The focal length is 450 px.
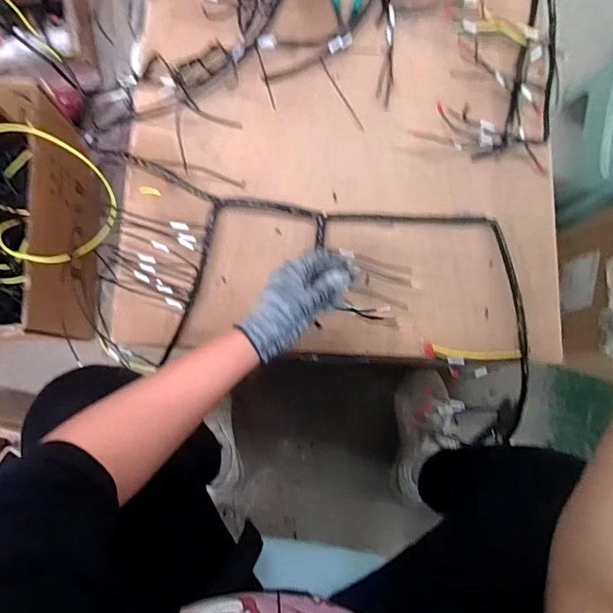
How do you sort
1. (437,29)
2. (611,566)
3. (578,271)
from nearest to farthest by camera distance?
(611,566), (437,29), (578,271)

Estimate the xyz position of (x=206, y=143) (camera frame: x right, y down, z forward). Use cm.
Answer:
(-14.2, -23.2, 63.3)

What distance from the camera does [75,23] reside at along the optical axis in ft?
2.882

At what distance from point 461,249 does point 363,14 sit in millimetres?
377

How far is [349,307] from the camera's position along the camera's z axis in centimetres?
53.3

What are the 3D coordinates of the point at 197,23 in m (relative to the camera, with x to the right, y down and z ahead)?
(-0.159, -0.413, 0.650)

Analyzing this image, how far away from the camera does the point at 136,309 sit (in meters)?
0.581

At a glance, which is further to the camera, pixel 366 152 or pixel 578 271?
pixel 578 271

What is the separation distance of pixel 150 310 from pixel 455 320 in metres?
0.408

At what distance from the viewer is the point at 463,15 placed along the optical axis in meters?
0.667

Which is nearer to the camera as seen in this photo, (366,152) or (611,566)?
(611,566)

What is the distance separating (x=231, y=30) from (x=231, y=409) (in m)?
0.629

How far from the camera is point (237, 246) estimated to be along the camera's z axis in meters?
0.611

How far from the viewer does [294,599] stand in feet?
1.034

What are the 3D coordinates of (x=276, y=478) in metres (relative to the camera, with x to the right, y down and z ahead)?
(-0.057, 0.324, 0.848)

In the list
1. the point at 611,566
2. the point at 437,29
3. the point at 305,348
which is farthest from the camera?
the point at 437,29

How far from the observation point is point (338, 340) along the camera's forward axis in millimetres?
603

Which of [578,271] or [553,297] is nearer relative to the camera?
[553,297]

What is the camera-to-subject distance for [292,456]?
0.856 metres

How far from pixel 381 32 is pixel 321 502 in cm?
79.6

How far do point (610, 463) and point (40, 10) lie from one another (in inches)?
45.00

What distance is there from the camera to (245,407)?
0.854 meters

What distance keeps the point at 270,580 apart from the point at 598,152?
35.84 inches
